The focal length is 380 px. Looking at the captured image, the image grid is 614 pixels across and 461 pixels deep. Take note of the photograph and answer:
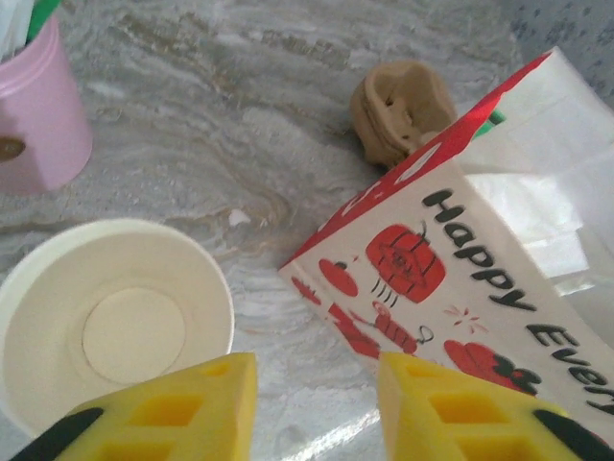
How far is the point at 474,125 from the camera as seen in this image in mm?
165

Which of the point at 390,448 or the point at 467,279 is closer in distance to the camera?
the point at 390,448

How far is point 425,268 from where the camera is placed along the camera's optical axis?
0.658 ft

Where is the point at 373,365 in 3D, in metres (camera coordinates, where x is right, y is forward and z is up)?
(0.061, 0.369, -0.132)

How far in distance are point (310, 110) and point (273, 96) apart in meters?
0.046

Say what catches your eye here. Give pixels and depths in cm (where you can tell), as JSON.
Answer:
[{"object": "bag", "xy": [480, 270], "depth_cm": 17.2}, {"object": "top cup", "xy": [116, 327]}]

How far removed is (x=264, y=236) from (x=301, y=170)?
91 mm

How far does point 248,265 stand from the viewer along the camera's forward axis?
374 mm

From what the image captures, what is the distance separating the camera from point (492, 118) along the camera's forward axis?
0.699ft

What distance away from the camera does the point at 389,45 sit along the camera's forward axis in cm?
53.8

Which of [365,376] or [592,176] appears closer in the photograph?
[592,176]

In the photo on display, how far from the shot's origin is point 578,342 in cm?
15.9

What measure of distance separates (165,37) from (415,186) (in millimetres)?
371

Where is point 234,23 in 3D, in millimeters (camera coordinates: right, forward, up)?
(-92, 448, 248)

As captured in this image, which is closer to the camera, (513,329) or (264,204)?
(513,329)

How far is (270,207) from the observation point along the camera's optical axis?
40.0 centimetres

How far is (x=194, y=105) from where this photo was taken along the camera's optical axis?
1.311 feet

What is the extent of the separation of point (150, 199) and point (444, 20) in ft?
1.773
